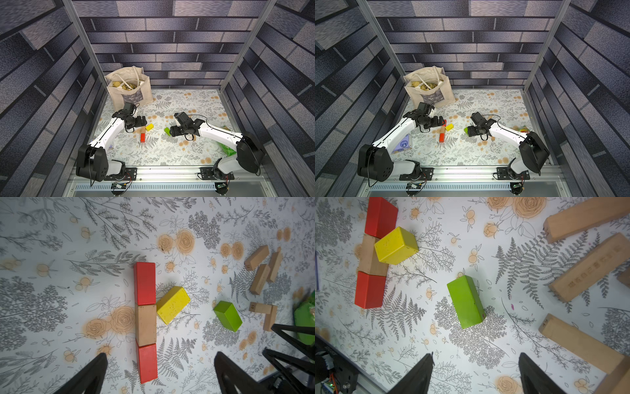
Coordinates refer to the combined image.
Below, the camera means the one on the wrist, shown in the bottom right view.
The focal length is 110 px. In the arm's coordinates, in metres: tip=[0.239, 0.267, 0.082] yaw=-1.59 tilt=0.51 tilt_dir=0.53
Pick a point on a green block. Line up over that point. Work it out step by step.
Green block: at (466, 300)
Going straight down, the gripper lands at: (488, 330)
Error right in the image ≈ -0.024 m
Error up in the image ≈ 0.044 m
Image right, in the arm's axes = (cos(yaw), sin(yaw)) = (cos(-1.59), sin(-1.59)) = (-0.019, -1.000)
Image up, in the arm's axes = (-sin(yaw), cos(yaw)) = (1.000, -0.019)
Move = error right × image right + error up × image up = -0.024 × (-0.019, -1.000) + 0.044 × (1.000, -0.019) = (0.044, 0.023) m
Target = tip + move = (0.239, 0.267) + (0.044, 0.023) = (0.283, 0.290) m
Length of the move = √(0.044² + 0.023²) = 0.050 m
Lined up before moving (within 0.02 m)? 0.050 ≥ 0.02, so no
